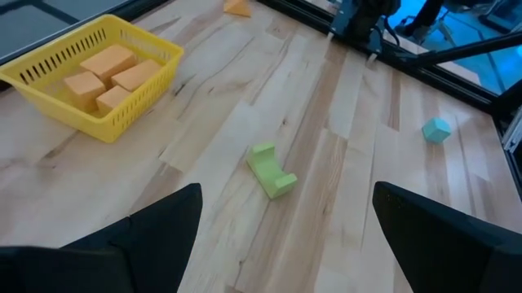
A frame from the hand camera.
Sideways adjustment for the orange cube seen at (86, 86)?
Left 21.1 cm.
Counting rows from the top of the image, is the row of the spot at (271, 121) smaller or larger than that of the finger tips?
Smaller.
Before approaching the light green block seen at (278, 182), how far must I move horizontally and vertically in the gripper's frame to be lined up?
Right 0.6 cm, then down 8.1 cm.
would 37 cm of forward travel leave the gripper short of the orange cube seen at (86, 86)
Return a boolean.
False
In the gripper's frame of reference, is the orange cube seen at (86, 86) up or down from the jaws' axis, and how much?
Up 2.1 cm.
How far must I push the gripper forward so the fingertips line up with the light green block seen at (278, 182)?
16.9 cm.
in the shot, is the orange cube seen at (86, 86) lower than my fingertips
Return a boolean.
False.
